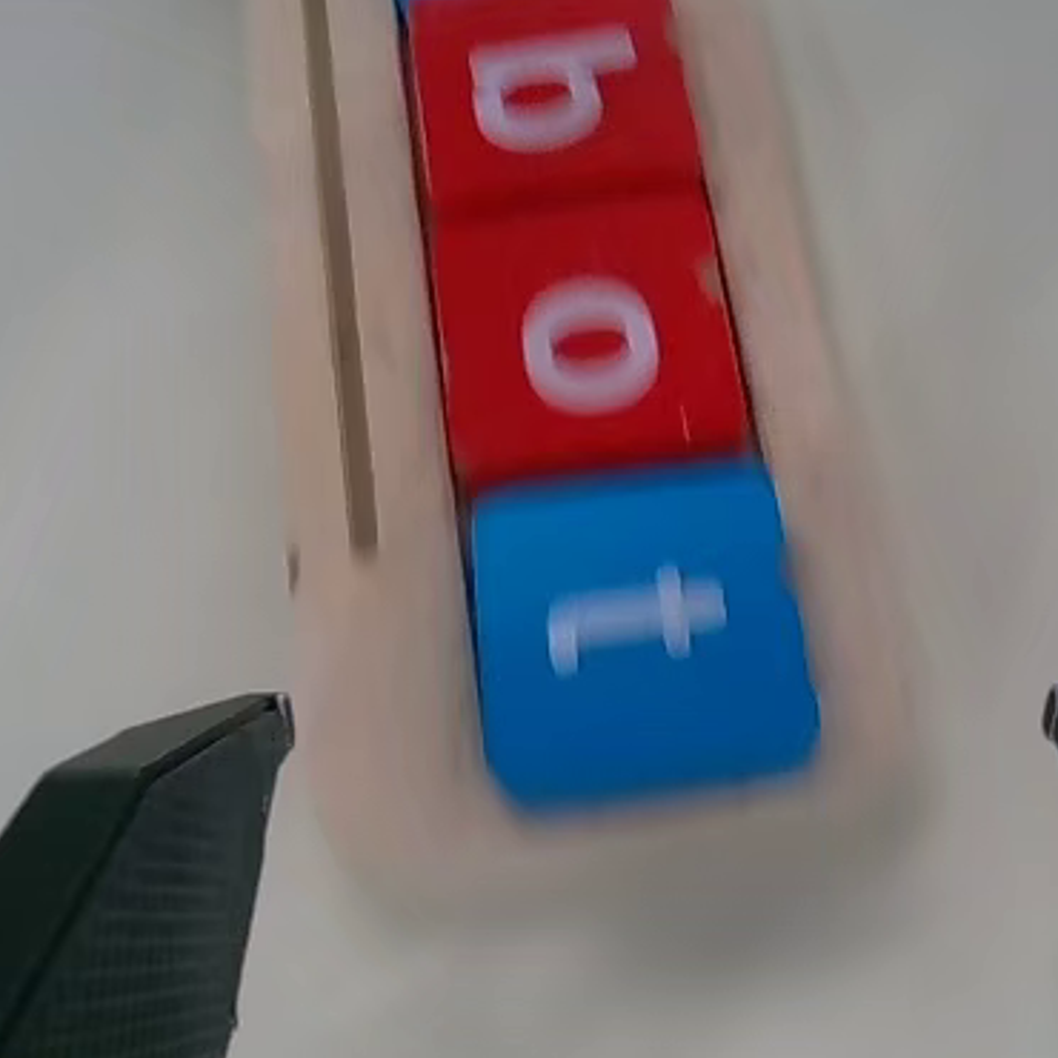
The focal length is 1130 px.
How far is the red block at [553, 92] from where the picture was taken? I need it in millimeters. Roughly 129 mm from the viewpoint.
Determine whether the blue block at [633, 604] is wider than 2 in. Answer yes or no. no
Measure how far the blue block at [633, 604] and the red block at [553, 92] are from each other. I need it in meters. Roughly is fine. Looks like 0.06 m.
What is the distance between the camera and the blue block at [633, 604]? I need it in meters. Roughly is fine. I'd estimate 0.11 m.
